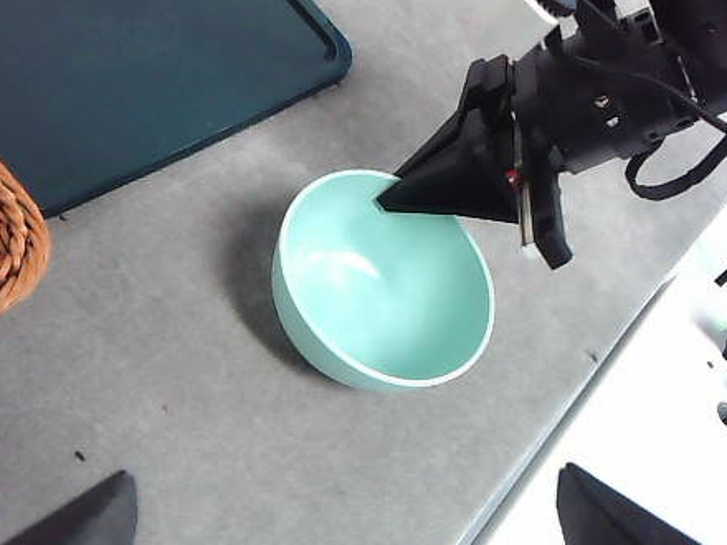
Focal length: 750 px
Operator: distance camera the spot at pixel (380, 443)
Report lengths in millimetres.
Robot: 392
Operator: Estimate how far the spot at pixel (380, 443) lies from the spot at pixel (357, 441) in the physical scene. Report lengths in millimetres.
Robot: 13
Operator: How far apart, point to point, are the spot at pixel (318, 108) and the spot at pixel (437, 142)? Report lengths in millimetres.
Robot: 114
